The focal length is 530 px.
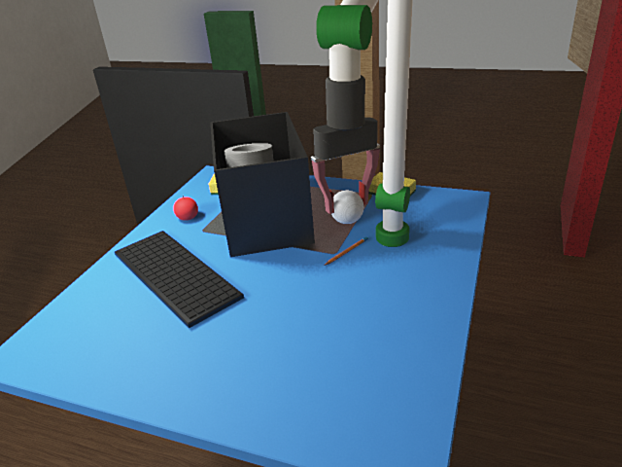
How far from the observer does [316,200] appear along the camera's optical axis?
1428 millimetres

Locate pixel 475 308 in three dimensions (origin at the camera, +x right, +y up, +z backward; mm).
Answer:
(719, -329, -2334)

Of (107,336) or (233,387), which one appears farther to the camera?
(107,336)

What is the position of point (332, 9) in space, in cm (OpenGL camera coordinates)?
(3.0, 31.0, -73.9)

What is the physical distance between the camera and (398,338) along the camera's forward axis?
973 mm

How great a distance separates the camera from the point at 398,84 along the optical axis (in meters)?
1.053

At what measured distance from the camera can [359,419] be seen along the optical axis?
82.9 cm

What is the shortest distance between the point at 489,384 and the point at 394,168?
119.6cm

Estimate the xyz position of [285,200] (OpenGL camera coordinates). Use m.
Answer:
(-0.057, 0.072, -1.181)

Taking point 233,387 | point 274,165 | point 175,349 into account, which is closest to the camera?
point 233,387

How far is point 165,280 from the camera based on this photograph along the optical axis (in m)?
1.146

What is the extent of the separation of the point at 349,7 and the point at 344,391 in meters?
0.588

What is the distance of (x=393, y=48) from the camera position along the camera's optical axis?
3.365 feet

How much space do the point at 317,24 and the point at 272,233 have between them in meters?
0.564

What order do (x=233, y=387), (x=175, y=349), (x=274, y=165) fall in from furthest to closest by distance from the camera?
(x=274, y=165) → (x=175, y=349) → (x=233, y=387)

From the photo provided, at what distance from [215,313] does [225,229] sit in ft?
0.693

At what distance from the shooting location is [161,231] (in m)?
1.329

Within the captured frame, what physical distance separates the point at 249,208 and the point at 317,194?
328 millimetres

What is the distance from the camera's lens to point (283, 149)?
4.705ft

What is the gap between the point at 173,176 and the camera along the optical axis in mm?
2611

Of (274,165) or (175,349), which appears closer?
(175,349)

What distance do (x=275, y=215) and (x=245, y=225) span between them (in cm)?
7.1
